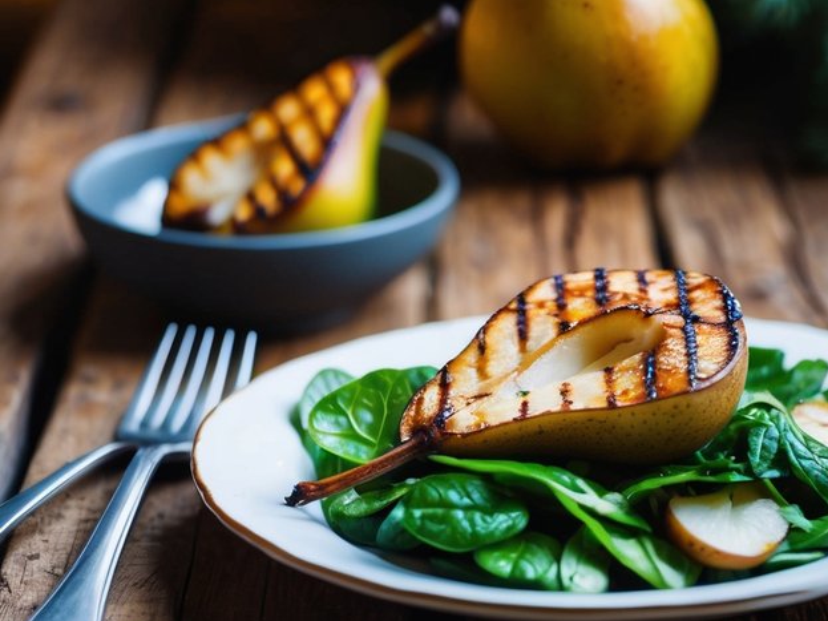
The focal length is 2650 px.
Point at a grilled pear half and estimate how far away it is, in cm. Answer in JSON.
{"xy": [582, 375], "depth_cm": 69.1}
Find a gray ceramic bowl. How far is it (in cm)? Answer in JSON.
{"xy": [255, 262], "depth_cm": 81.0}
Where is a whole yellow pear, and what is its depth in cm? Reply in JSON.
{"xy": [589, 12], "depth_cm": 92.4}
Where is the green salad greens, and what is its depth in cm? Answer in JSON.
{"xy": [586, 499], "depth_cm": 66.9}
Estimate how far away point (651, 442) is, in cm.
68.0
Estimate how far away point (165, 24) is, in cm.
111.5
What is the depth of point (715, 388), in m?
0.674
